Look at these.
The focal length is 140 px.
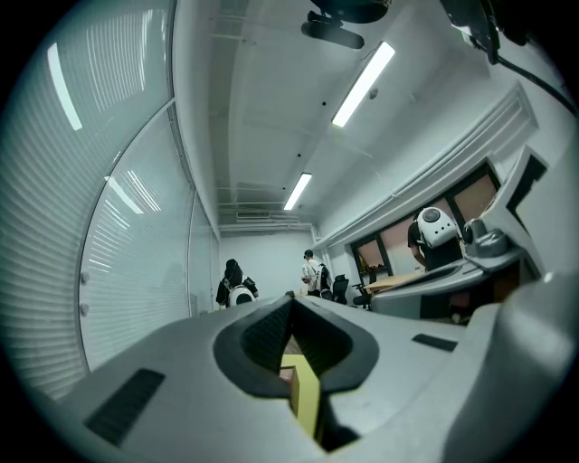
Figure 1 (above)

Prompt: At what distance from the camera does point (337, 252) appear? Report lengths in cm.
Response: Approximately 365 cm.

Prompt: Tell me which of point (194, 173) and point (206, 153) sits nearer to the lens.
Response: Point (194, 173).

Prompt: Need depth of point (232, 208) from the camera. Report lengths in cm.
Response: Approximately 338 cm.

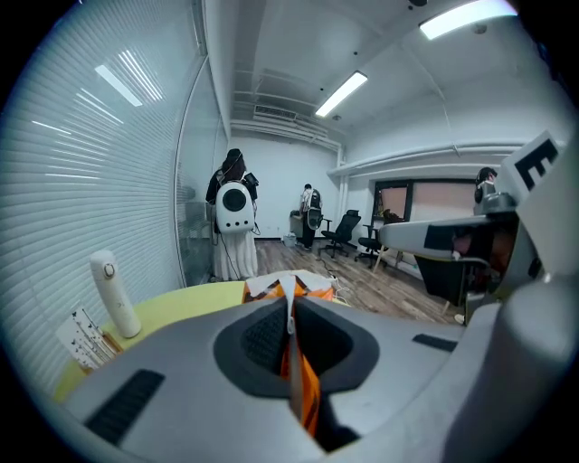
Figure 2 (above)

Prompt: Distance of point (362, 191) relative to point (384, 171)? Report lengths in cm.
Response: Approximately 72 cm.

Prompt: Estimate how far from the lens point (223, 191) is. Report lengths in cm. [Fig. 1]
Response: Approximately 290 cm.

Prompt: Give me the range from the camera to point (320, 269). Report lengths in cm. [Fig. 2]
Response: Approximately 205 cm.

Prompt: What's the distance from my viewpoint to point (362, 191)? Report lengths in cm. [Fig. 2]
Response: Approximately 297 cm.

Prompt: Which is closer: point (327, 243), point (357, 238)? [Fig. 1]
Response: Point (357, 238).

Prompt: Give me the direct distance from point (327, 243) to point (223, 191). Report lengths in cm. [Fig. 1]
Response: Approximately 302 cm.

